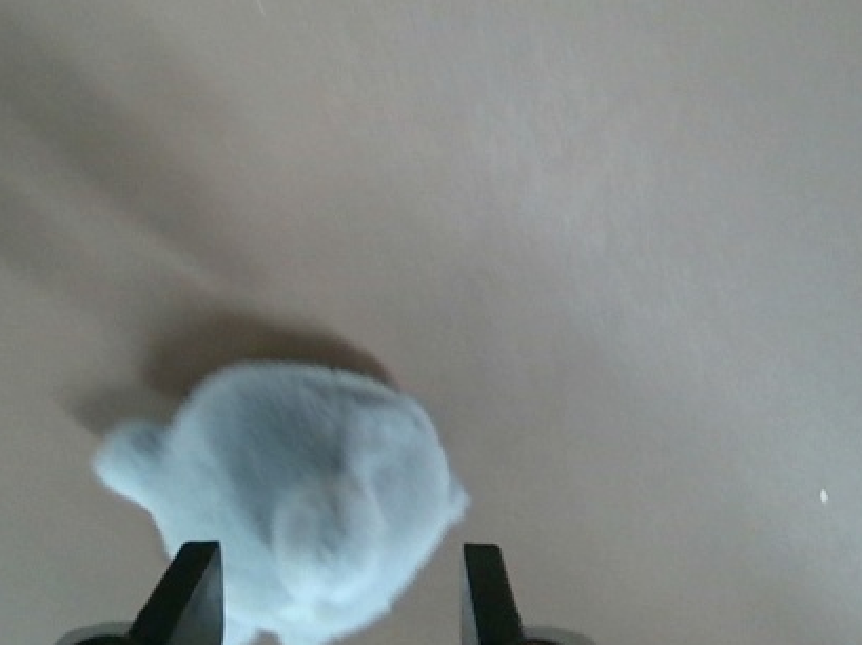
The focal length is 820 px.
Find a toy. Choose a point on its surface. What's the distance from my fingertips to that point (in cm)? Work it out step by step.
Where the fingertips would meet: pixel (338, 617), depth ~ 16.4 cm
Toy: pixel (302, 500), depth ~ 21.2 cm
Ahead = object depth - fingertip depth = 21.2 - 16.4 = 4.8 cm
Right of the fingertips ~ -1.2 cm
Down from the fingertips ~ -1.2 cm
Distance = sqrt(ahead**2 + right**2 + down**2) = sqrt(4.8**2 + (-1.2)**2 + (-1.2)**2) = 5.1 cm
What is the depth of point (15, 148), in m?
0.226
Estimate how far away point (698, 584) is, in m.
0.347
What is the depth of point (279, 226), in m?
0.248
